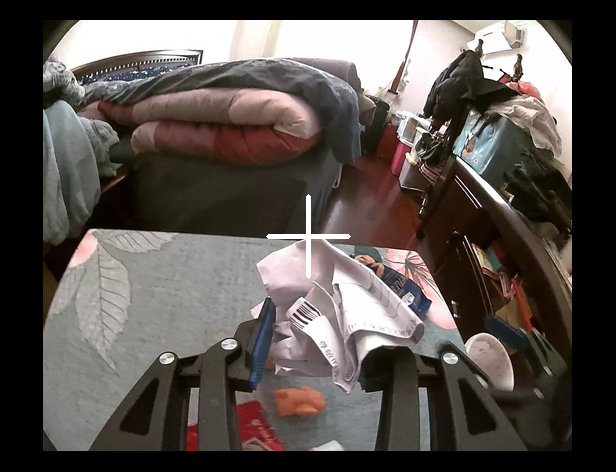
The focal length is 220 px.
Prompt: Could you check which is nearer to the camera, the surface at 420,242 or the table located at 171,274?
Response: the table located at 171,274

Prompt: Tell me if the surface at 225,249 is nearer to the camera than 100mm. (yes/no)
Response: no

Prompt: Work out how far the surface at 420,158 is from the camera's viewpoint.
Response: 1497mm

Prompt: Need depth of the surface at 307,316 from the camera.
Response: 93mm

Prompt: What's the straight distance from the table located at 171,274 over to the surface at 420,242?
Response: 1395mm

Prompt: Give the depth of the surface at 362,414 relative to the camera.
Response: 141mm

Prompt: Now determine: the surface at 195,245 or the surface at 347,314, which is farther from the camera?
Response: the surface at 195,245

